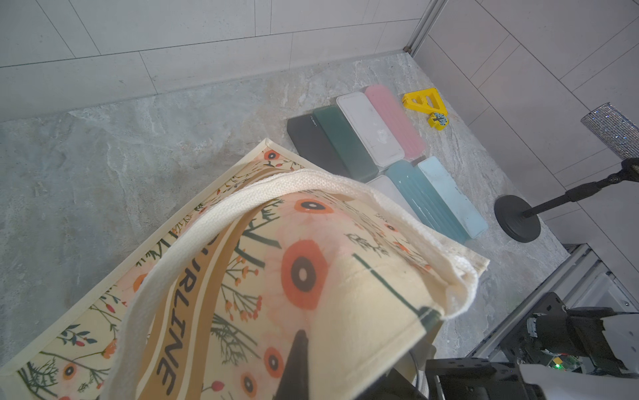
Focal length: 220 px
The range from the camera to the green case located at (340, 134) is 0.499 metres.
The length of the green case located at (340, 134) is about 0.195 metres.
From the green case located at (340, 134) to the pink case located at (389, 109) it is 0.173 metres.
